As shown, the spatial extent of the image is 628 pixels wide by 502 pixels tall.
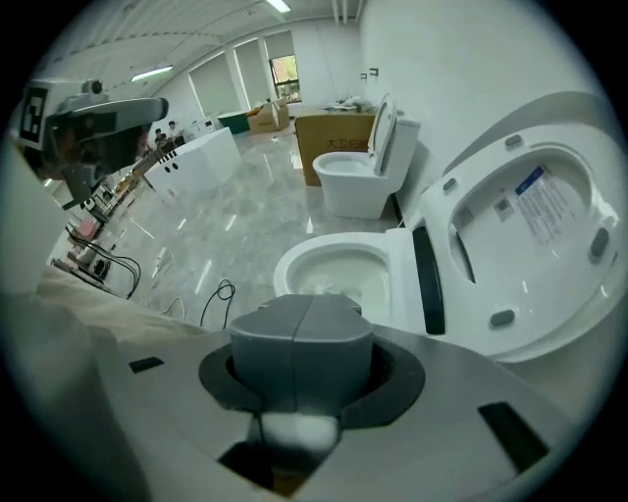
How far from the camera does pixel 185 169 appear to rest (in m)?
1.441

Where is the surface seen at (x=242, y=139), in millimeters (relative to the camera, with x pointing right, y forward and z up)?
(-1657, 2853, 2540)

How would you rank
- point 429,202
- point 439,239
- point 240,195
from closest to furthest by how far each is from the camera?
point 439,239
point 429,202
point 240,195

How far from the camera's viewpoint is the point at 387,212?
1.135m

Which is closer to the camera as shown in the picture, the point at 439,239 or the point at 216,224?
the point at 439,239

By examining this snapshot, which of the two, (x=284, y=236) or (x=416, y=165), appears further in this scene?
(x=284, y=236)

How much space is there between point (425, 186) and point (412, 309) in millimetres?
702

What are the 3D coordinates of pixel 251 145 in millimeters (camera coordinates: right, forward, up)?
(-1213, 2468, 2009)

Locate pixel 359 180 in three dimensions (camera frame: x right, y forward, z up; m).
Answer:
(0.281, 0.832, 0.402)

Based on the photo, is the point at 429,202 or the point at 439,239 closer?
the point at 439,239

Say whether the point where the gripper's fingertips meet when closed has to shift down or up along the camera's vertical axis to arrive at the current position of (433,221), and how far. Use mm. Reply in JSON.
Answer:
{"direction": "up", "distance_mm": 119}

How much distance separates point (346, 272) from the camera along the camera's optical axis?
631 millimetres

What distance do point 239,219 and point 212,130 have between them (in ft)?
14.726

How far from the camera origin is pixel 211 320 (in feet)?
2.637

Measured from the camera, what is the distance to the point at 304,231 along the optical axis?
111.1 centimetres

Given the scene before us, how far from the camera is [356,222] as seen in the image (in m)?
1.112

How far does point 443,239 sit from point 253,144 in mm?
3326

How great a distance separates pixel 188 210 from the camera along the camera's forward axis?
1507 mm

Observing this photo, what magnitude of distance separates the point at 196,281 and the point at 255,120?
3.686 meters

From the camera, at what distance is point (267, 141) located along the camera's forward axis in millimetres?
2458

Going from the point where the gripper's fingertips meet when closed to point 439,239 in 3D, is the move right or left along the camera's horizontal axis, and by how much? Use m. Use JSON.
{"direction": "right", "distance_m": 0.302}

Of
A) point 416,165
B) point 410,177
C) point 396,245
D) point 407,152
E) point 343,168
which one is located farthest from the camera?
point 343,168

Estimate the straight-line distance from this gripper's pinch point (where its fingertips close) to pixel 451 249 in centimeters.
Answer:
34.0

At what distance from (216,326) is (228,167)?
6.502 ft

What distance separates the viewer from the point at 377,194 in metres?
0.886

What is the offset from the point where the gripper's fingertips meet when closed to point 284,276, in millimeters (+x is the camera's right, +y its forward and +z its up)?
(-92, 387, -45)

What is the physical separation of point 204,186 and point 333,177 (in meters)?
1.842
